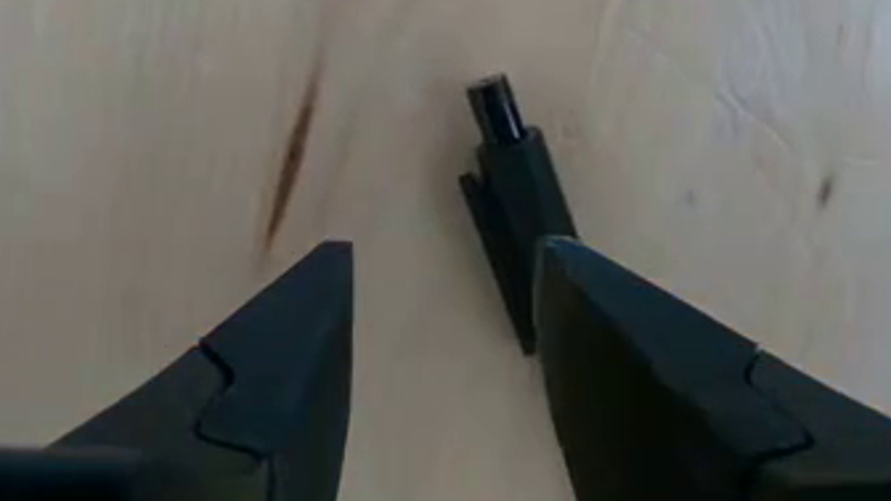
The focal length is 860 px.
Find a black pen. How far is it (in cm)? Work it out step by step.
Location: (507, 205)
Edge pixels: (479, 226), (564, 195)
Apparent size = sqrt((564 - 479)**2 + (226 - 195)**2) = 90 px
Real size ~ 1.5 cm
Depth = focal length * real size / apparent size = 860 * 1.5 / 90 = 14.3 cm
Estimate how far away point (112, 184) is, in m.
0.13
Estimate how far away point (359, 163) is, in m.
0.14
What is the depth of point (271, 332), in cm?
7.7
